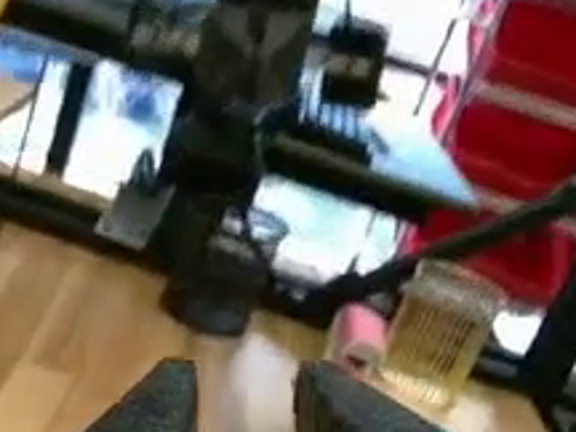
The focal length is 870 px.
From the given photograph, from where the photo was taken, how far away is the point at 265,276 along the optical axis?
783 millimetres

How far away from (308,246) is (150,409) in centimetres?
86.0

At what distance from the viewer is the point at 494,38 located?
10.093 feet

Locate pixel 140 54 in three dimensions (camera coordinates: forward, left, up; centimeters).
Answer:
(62.9, 11.0, 11.8)

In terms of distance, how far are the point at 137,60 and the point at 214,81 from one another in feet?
0.226

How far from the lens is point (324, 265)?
906 mm

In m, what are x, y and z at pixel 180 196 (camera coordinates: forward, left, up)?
(0.809, 0.104, 0.019)

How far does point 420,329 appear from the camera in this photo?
80.5 centimetres

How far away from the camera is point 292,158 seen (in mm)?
1238

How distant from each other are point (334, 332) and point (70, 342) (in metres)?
0.250

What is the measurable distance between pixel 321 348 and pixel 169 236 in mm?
176

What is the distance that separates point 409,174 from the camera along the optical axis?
4.199ft

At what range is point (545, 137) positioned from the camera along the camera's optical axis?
3124 mm

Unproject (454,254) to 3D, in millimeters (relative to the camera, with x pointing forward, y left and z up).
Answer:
(859, -156, -38)

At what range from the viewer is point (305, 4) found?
646mm

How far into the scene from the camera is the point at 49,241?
793 millimetres
